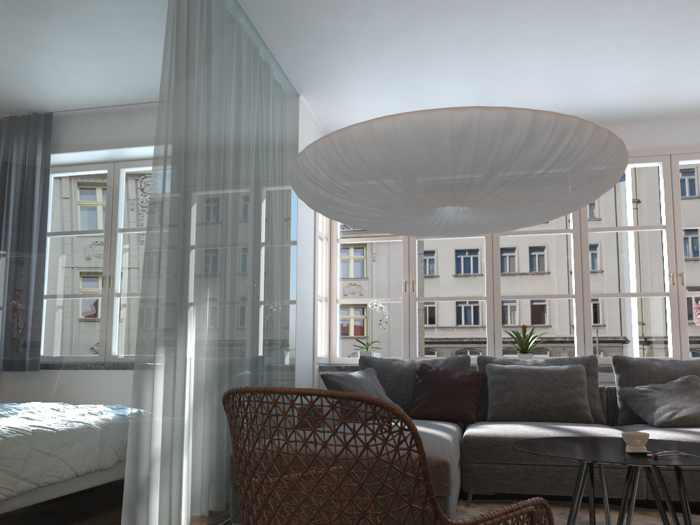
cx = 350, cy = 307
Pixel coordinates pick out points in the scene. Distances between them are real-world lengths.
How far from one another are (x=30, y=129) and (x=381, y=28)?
242 centimetres

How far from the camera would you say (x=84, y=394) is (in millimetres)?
1991

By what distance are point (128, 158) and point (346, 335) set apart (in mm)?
62079

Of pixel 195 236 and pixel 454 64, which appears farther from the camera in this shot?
pixel 454 64

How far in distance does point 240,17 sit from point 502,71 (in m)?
1.79

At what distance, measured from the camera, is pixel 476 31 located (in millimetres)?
3624

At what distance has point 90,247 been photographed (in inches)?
80.2

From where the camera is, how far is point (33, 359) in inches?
69.6

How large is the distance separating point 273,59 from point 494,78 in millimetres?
1521

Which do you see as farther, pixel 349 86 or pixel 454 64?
pixel 349 86

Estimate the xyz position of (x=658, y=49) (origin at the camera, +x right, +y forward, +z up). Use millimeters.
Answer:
(1947, 3814, 1630)

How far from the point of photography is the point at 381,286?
63.3 meters

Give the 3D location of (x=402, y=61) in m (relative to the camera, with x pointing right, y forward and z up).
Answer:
(0.35, 3.97, 1.62)

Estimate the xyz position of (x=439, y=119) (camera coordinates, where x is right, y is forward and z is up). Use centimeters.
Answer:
(30, 204, 64)

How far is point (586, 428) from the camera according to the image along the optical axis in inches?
138

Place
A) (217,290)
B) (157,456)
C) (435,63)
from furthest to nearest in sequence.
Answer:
(435,63) > (217,290) > (157,456)

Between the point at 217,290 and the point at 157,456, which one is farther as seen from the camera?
the point at 217,290

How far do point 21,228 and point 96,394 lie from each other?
2.02 feet

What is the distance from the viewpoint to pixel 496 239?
498 cm

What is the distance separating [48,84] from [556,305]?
5803 cm

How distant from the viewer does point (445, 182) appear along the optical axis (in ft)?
7.49

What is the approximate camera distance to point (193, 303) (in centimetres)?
275

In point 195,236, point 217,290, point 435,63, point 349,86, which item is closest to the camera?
point 195,236
